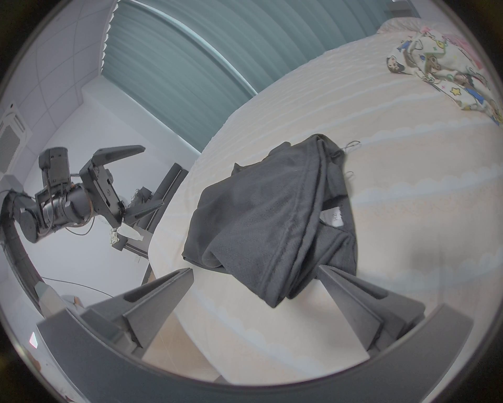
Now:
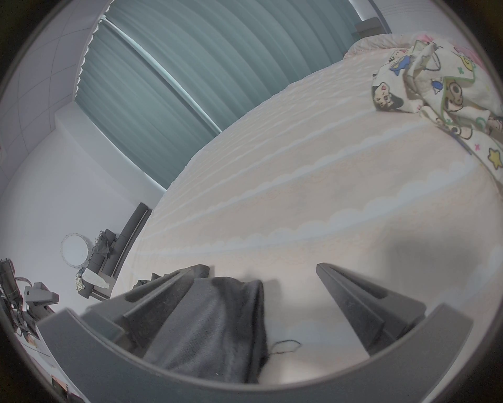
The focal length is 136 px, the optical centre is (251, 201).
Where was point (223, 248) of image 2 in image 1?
[298, 136]
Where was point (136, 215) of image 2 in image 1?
[170, 174]
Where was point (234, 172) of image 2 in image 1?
[292, 108]
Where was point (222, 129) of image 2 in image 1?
[258, 91]
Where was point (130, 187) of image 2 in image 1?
[165, 150]
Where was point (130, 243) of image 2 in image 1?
[166, 200]
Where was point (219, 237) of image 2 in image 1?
[292, 134]
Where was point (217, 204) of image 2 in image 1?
[283, 125]
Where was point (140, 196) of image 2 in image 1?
[174, 157]
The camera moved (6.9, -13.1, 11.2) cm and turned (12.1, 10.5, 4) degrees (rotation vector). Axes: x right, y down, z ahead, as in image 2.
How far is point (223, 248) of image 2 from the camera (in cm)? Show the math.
Match in image 1: (298, 136)
Lens distortion: too large to triangulate
Depth by eye ≈ 15.9 cm
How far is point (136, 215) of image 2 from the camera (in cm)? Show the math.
Match in image 1: (170, 174)
Lens distortion: too large to triangulate
Depth by eye ≈ 171.1 cm
